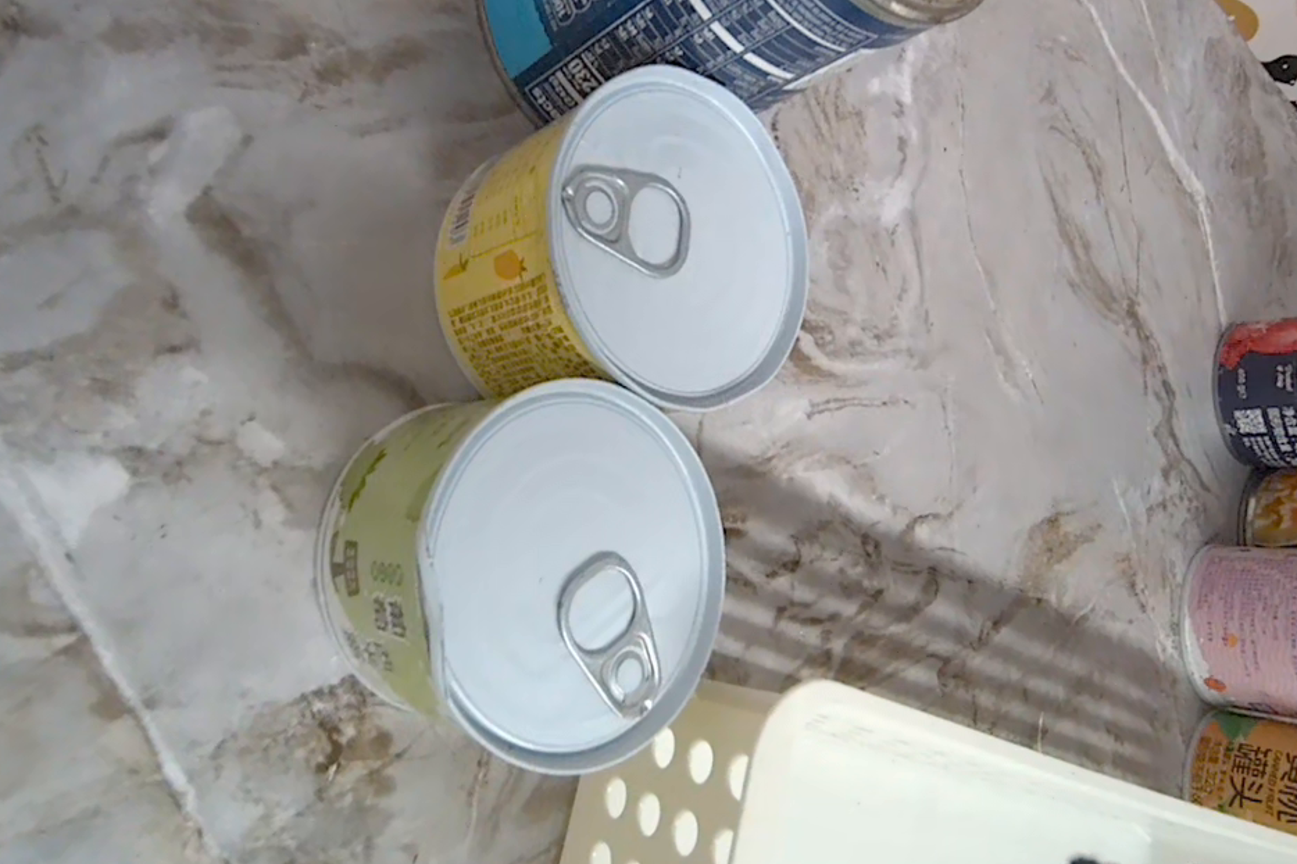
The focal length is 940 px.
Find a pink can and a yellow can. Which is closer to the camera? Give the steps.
Pink can: pixel (1287, 618), depth ≈ 41.4 cm
Yellow can: pixel (621, 260), depth ≈ 20.5 cm
Comparison: 20.5 < 41.4
Closer: yellow can
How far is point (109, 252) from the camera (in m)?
0.202
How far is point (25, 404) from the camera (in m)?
0.191
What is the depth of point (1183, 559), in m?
0.458
